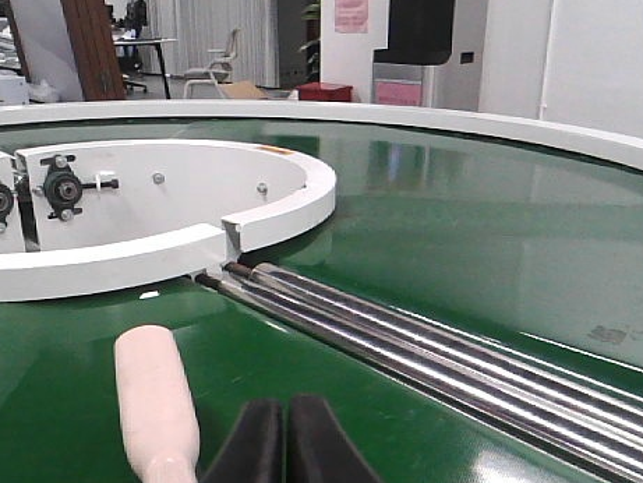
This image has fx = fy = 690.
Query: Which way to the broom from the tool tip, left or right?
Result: left
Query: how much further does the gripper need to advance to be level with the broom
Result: 19.8 cm
